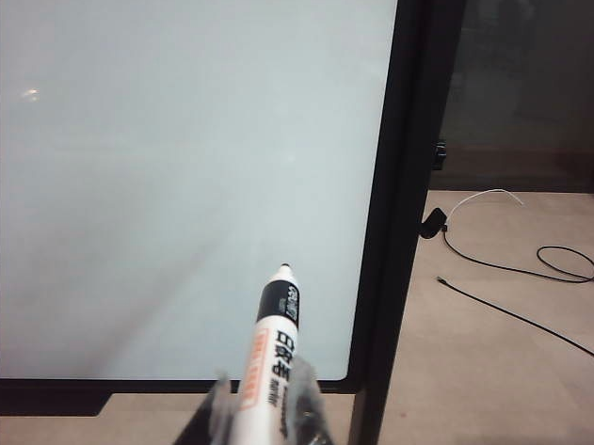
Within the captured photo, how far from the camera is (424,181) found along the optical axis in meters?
0.29

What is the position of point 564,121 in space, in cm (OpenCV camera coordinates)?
(150.4, -56.7, 240.3)

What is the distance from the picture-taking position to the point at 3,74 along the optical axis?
26.6 centimetres

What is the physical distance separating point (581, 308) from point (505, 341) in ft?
1.39

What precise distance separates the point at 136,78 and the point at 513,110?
2.53 metres

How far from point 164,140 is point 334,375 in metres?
0.25

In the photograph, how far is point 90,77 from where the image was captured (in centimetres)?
26.9

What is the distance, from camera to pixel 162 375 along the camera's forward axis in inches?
15.09

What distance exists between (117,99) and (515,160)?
2656 mm

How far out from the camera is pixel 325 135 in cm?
28.9

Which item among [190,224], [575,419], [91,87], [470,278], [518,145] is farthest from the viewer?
[518,145]

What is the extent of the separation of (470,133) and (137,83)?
96.59 inches

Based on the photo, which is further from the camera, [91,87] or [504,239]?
[504,239]

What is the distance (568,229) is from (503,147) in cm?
58.0

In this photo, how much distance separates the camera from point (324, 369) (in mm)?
386

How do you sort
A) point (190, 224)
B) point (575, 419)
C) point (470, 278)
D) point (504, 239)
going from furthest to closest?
point (504, 239) > point (470, 278) > point (575, 419) > point (190, 224)

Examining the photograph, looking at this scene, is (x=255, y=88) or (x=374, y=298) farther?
(x=374, y=298)

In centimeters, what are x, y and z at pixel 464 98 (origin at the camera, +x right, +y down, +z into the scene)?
(91.5, -67.8, 233.7)

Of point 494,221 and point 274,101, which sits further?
point 494,221

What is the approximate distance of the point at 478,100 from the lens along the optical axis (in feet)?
7.69

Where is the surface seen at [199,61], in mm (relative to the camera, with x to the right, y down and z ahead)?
(-60, -99, 266)

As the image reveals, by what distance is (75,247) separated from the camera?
0.32m

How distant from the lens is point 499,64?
2256mm
